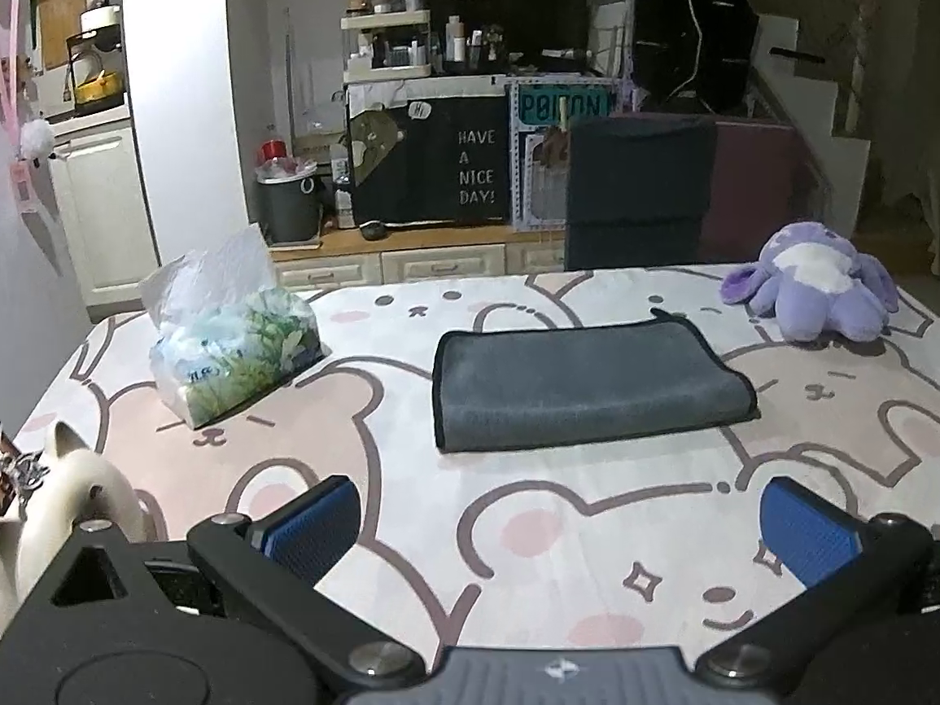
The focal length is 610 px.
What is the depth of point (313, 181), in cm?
220.2
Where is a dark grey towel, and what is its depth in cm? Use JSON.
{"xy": [509, 391], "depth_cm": 58.2}
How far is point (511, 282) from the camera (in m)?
0.81
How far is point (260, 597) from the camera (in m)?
0.07
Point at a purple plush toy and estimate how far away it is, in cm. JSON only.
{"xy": [812, 280], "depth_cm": 70.6}
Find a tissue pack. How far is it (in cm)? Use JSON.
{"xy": [233, 335], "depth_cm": 54.0}
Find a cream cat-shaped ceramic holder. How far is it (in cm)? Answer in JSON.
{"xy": [111, 501], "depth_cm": 34.8}
